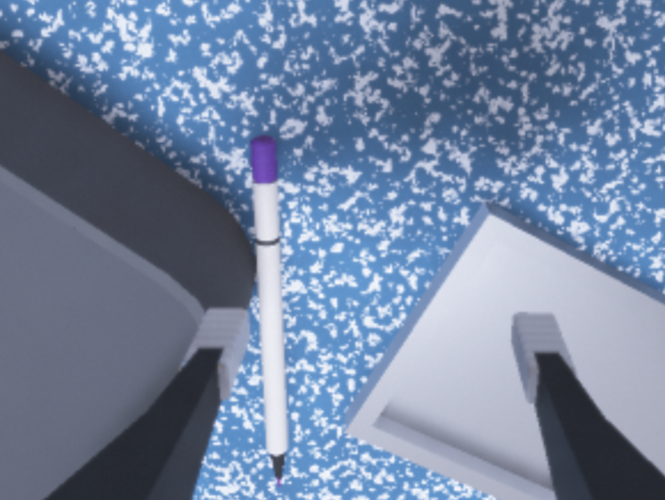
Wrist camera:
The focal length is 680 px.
Input: Range to the tray seen at [620, 352]?
Output: Approximately 24.3cm.
Input: Range to the pen seen at [269, 297]?
Output: Approximately 23.5cm.
Input: Range to the spot at pixel [498, 287]?
Output: Approximately 23.4cm.
Input: Range to the spot at pixel [659, 260]?
Output: Approximately 22.8cm.
Input: Range to the spot at pixel [56, 40]?
Output: Approximately 20.7cm.
